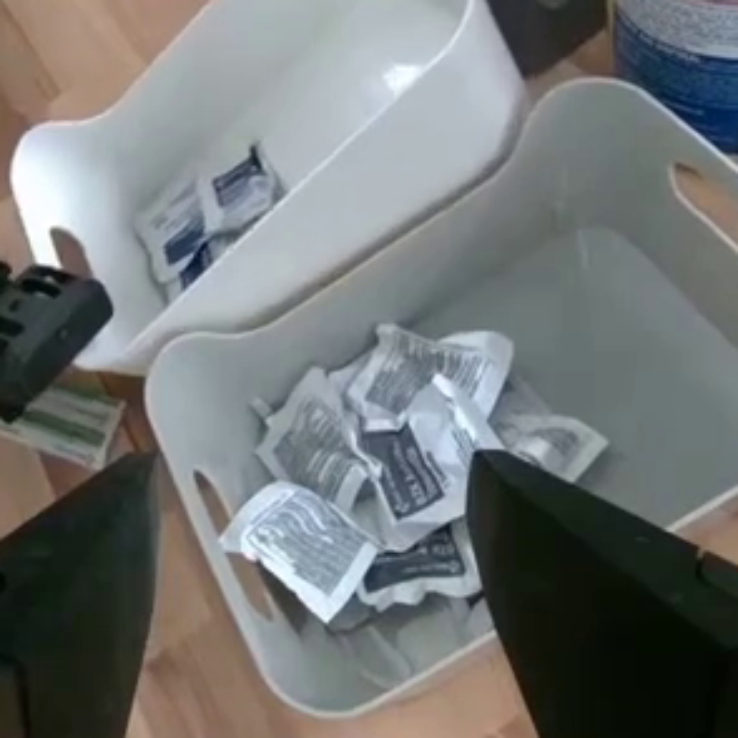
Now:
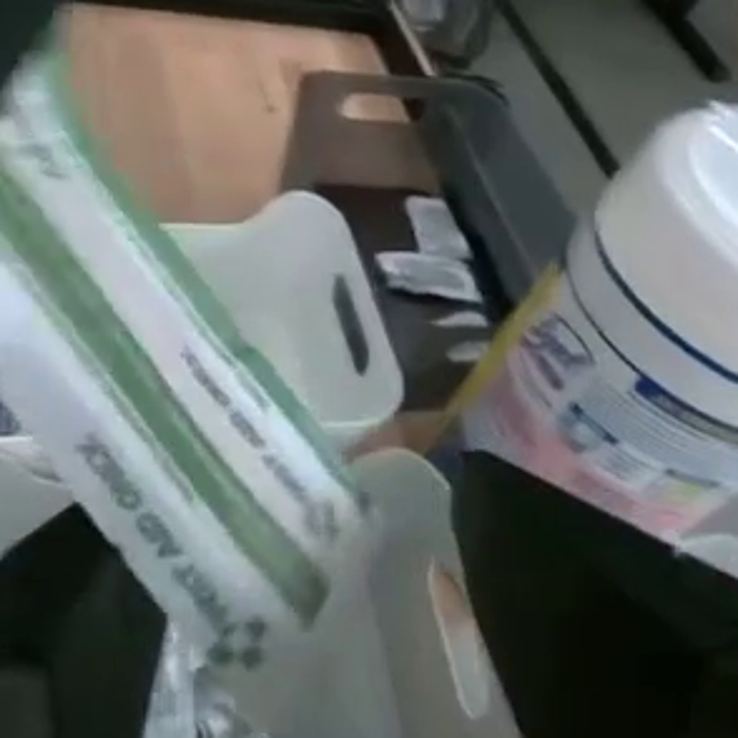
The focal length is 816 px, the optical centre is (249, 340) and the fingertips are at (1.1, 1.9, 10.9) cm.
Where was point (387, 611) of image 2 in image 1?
[644, 237]
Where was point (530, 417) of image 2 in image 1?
out of view
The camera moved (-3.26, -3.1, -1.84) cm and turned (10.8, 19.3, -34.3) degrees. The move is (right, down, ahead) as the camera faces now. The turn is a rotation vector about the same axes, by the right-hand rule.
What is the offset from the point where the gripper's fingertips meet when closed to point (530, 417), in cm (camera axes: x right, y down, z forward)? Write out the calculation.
In image 1: out of view, so can't triangulate
Depth: about 30.5 cm
Right of the camera = (x - centre x) * depth / focal length = (530 - 249) * 30.5 / 816 = 10.5 cm
Down from the camera = (y - centre y) * depth / focal length = (417 - 340) * 30.5 / 816 = 2.9 cm
Offset = (right, down, depth) - fingertips = (10.5, 2.9, 30.5) - (1.1, 1.9, 10.9) = (9.4, 1.0, 19.6) cm
Would the fingertips close on that exact spot? no
